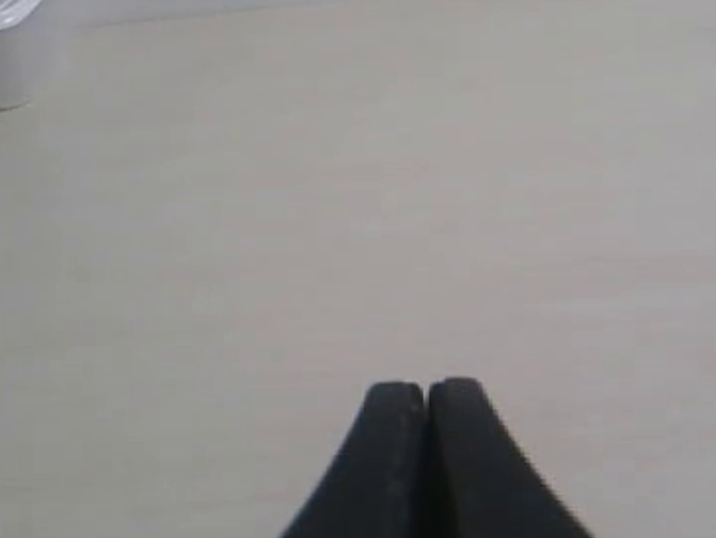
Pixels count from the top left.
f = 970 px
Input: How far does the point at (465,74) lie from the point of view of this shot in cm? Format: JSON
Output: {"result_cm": 57.5}
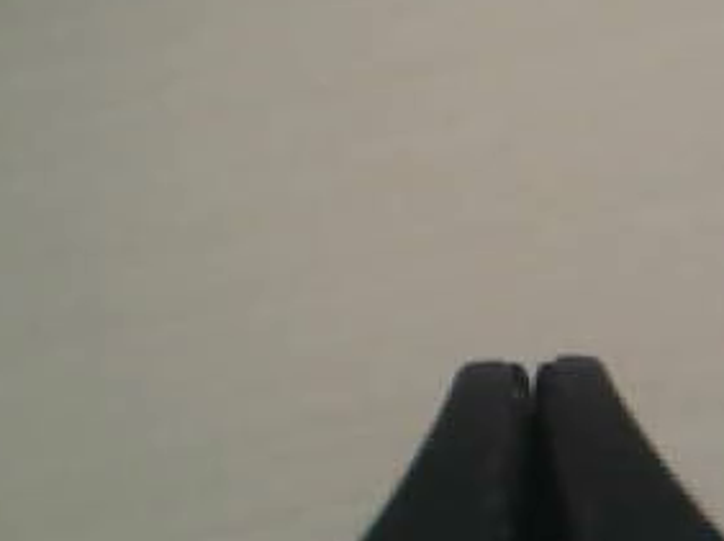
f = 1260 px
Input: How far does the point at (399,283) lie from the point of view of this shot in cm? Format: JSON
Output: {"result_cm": 40.9}
